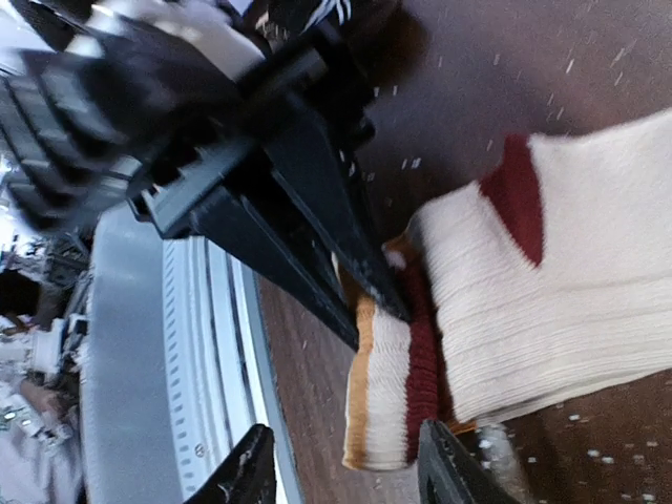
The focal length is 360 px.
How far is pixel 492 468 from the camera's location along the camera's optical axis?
107mm

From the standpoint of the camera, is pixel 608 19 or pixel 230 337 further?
pixel 230 337

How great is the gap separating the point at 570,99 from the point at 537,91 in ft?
0.06

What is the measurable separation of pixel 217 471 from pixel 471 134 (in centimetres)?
16.2

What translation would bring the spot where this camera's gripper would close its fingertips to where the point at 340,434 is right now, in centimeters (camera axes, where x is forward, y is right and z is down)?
(6.2, -0.2, 3.3)

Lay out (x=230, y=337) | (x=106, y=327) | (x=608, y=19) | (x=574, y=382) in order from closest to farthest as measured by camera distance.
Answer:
(x=574, y=382), (x=608, y=19), (x=230, y=337), (x=106, y=327)

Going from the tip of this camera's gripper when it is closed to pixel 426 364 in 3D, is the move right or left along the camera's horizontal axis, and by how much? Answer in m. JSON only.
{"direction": "right", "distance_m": 0.027}

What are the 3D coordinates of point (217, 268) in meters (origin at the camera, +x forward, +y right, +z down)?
(0.266, -0.096, 0.014)

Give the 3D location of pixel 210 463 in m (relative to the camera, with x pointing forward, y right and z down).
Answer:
(0.204, -0.090, 0.147)

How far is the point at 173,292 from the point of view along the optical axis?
1.013 ft

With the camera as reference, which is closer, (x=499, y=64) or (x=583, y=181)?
(x=583, y=181)

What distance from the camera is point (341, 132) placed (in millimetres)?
147

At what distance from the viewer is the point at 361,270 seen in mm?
116

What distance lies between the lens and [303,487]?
158mm

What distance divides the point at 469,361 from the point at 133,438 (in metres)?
0.37

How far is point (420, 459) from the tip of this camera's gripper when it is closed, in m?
0.03

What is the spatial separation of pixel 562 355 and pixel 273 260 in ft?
0.33

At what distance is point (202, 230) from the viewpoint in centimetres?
11.6

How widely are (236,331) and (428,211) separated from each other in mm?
154

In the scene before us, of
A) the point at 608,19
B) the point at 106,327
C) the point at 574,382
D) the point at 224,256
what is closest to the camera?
the point at 574,382

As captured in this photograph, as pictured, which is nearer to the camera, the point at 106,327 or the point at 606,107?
the point at 606,107

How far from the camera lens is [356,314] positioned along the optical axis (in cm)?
12.3

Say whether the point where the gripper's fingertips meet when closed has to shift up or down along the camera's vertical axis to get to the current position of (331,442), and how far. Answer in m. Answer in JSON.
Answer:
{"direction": "down", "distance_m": 0.039}

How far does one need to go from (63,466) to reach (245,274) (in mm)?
827

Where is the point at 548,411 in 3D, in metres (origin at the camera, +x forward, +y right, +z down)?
(0.102, 0.073, 0.057)

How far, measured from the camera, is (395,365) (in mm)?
110

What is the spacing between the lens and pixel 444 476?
69 millimetres
